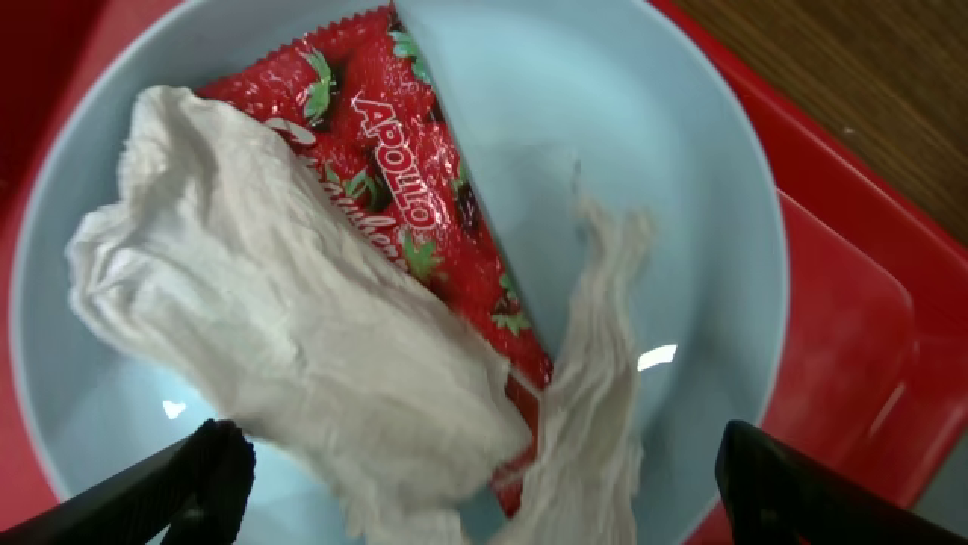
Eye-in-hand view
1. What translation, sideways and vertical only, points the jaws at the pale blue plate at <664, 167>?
Right 4.9 centimeters / up 4.0 centimeters.
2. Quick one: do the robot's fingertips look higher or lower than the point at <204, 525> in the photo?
Higher.
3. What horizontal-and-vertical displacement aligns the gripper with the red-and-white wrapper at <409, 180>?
Left 1.8 centimeters / up 3.8 centimeters.
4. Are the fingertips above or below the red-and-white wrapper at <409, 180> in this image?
Below.
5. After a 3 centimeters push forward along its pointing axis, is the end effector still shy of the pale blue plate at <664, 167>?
Yes.
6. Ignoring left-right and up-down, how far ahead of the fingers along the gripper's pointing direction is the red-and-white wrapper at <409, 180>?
About 5.2 centimeters.
